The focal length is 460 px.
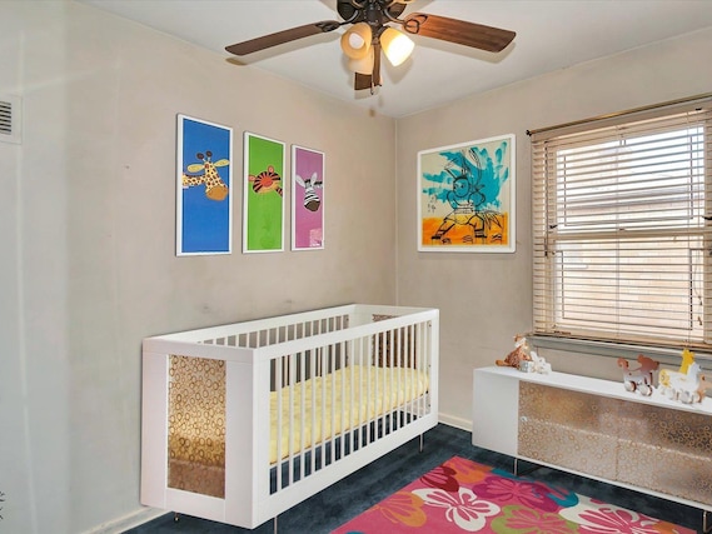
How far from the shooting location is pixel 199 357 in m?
1.89

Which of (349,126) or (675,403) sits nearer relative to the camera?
(675,403)

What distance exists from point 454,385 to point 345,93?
7.26ft

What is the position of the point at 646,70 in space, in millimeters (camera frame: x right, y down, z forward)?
(1567, -1061, 2478)

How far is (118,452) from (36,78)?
1619 mm

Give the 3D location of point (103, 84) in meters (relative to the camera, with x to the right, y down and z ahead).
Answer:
(-1.11, -0.80, 2.00)

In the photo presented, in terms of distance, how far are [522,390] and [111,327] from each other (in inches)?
85.1

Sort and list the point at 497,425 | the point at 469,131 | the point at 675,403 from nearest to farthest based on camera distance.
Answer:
1. the point at 675,403
2. the point at 497,425
3. the point at 469,131

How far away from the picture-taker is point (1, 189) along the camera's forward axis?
67.9 inches

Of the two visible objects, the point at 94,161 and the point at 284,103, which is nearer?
the point at 94,161

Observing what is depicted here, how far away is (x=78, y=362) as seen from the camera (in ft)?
6.32

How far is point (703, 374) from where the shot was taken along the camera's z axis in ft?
7.36

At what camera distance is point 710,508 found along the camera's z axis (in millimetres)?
2039

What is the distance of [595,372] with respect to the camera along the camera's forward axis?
2.67 metres

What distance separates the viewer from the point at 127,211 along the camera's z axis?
2083 millimetres

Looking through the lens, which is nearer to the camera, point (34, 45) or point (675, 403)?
point (34, 45)

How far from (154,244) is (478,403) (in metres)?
2.03

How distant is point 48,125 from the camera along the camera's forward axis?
6.04 ft

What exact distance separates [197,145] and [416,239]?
1833 mm

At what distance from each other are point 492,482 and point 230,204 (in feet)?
6.89

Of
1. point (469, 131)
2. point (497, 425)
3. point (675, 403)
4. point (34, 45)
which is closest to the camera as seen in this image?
point (34, 45)

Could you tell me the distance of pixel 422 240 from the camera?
3.53 meters

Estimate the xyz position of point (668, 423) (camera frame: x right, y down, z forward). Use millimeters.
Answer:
(1487, 743, 2183)
